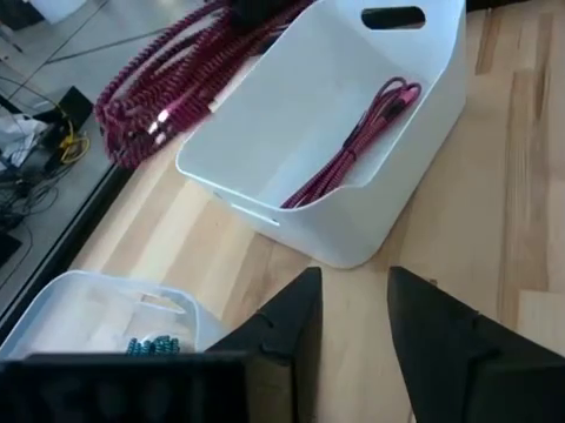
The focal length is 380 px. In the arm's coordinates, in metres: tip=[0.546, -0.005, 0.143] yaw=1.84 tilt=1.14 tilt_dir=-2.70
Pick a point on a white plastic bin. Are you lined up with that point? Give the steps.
White plastic bin: pixel (93, 310)
Where the gripper would land if it went straight down: (421, 407)
Error right in the picture ≈ -0.266 m
Error up in the picture ≈ 0.106 m
Picture right, in the arm's axes = (cos(yaw), sin(yaw)) = (cos(1.84), sin(1.84)) = (-0.266, 0.964)
Picture up, in the arm's axes = (-sin(yaw), cos(yaw)) = (-0.964, -0.266)
Move = error right × picture right + error up × picture up = -0.266 × (-0.266, 0.964) + 0.106 × (-0.964, -0.266) = (-0.031, -0.285) m
New position = tip + move = (0.546, -0.005) + (-0.031, -0.285) = (0.515, -0.290) m
Length of the move = √((-0.031)² + (-0.285)²) = 0.287 m
Lined up (within 0.02 m)? 0.287 ≥ 0.02, so no
